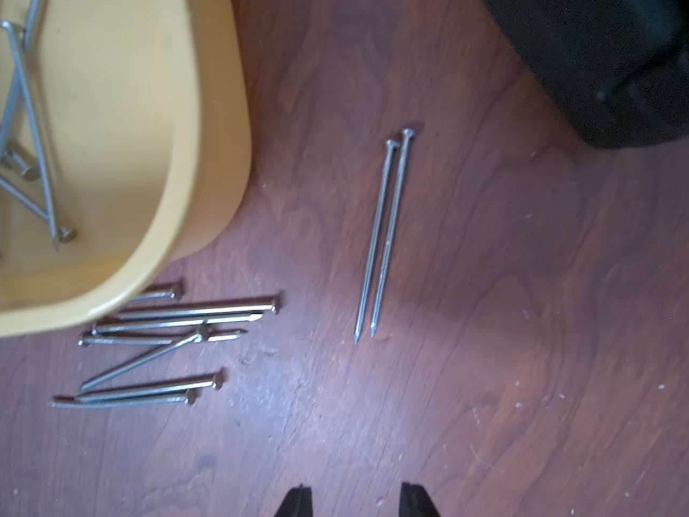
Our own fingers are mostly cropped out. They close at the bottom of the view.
1. Operator question: how far should I jog the arm left/right and up/down to center on the nail @ x=409, y=133?
right by 1.8 cm; up by 8.2 cm
2. How far must the jaws travel forward to reach the level of the nail @ x=409, y=133?
about 8.3 cm
